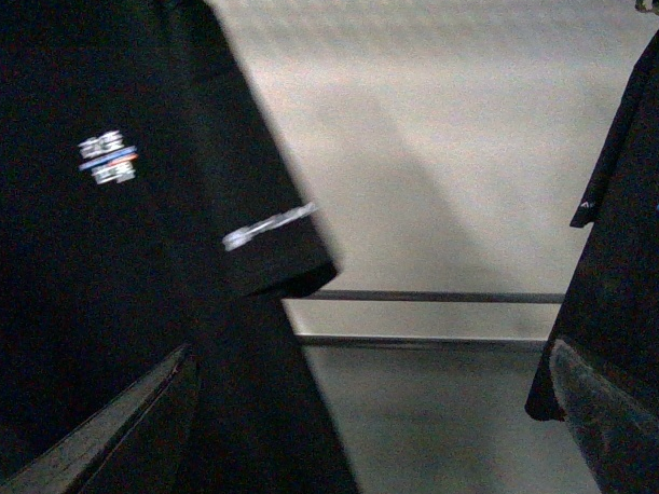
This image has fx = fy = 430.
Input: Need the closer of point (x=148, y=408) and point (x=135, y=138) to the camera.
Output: Point (x=148, y=408)
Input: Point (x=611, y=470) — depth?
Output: 8.0 cm
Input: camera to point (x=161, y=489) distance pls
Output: 8.3 cm
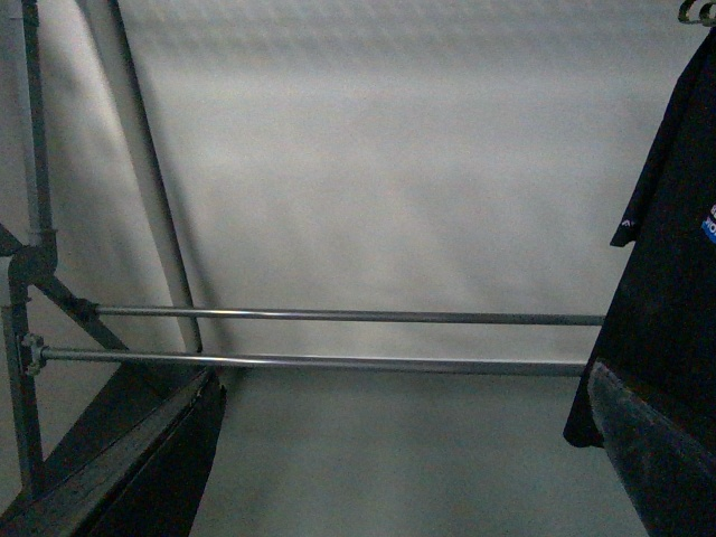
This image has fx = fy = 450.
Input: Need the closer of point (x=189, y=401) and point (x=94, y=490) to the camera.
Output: Point (x=94, y=490)
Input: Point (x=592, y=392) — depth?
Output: 9.9 cm
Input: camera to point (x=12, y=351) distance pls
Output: 92.8 cm
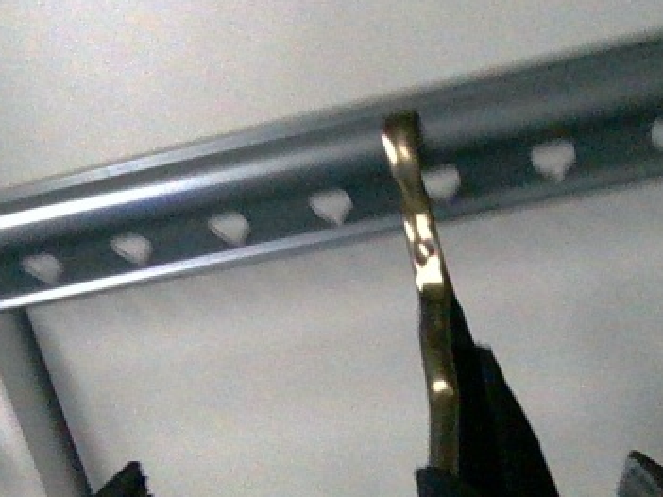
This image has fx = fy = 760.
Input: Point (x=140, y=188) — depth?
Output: 35.2 cm
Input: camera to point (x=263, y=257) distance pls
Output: 37.3 cm
